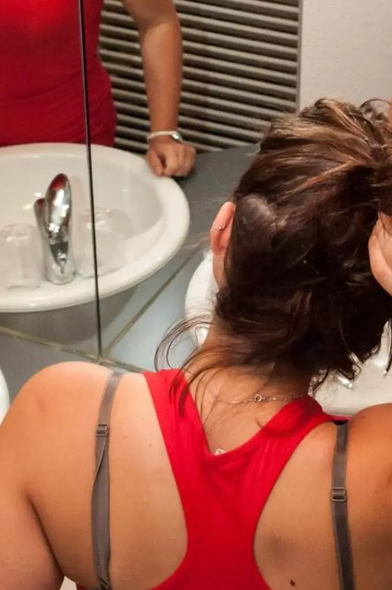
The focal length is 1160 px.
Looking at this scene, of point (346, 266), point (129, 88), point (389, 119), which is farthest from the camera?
point (129, 88)

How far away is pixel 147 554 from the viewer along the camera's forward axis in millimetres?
971

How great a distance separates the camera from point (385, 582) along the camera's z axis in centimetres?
97

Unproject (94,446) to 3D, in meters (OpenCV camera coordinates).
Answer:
(-0.08, 0.12, 0.96)

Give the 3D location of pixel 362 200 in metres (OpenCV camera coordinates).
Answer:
(0.13, -0.07, 0.88)

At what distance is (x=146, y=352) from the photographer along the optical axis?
1.70 metres

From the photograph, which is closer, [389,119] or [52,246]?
[389,119]

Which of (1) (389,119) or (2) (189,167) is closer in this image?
(1) (389,119)

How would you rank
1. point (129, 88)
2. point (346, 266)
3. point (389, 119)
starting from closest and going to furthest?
point (346, 266) → point (389, 119) → point (129, 88)

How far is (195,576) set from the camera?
38.1 inches

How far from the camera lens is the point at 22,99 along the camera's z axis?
1589 mm

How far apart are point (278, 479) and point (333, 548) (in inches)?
2.8

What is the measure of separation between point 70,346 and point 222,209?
2.47 feet

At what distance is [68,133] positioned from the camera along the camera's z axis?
1.63m

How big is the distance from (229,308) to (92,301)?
0.76 meters

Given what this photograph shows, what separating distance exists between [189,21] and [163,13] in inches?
1.8

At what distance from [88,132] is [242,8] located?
295mm

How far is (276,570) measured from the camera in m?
0.96

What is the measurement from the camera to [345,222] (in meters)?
0.89

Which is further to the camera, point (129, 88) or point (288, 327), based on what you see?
point (129, 88)

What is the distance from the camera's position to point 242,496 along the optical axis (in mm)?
945

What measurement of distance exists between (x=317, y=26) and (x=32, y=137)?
455 millimetres

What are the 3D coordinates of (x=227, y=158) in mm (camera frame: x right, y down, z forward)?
(48, -208, 1754)
